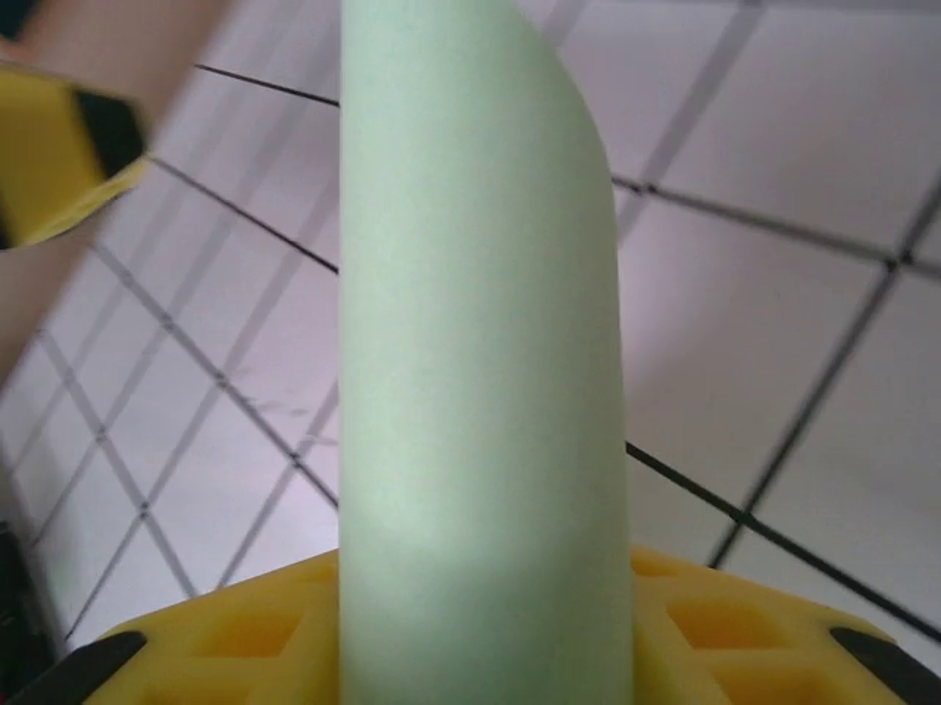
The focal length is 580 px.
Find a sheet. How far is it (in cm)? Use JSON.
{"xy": [478, 367], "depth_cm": 5.9}
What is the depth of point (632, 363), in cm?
23.1
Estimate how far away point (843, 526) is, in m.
0.18
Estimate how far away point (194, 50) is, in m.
0.58
